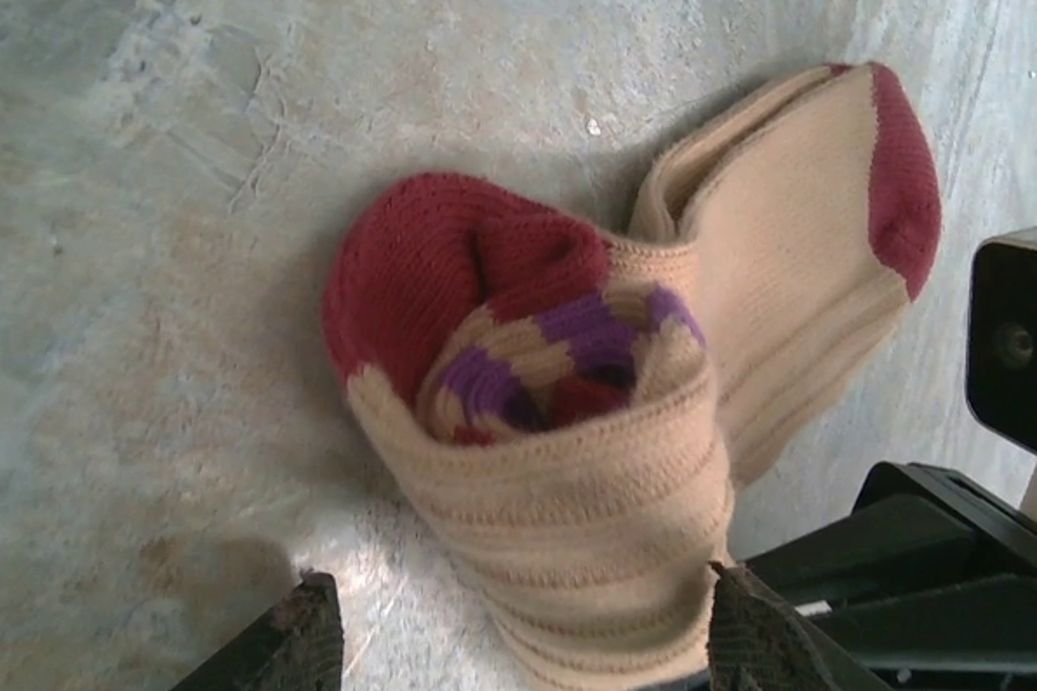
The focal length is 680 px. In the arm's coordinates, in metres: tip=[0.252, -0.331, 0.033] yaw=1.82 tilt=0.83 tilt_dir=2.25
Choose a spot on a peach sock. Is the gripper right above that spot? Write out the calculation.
Peach sock: at (564, 476)
Spot straight below the gripper: (522, 606)
Gap right in the picture ≈ 0.001 m
Gap up in the picture ≈ 0.021 m
Picture right, in the arm's axes = (cos(yaw), sin(yaw)) = (cos(1.82), sin(1.82)) = (-0.247, 0.969)
Picture up, in the arm's axes = (-sin(yaw), cos(yaw)) = (-0.969, -0.247)
Move = gap right · picture right + gap up · picture up = 0.001 · (-0.247, 0.969) + 0.021 · (-0.969, -0.247) = (-0.021, -0.004) m
Goal = tip + move = (0.252, -0.331) + (-0.021, -0.004) = (0.231, -0.335) m
Length of the move = √((-0.021)² + (-0.004)²) = 0.021 m
Lined up (within 0.02 m)? 0.021 ≥ 0.02, so no
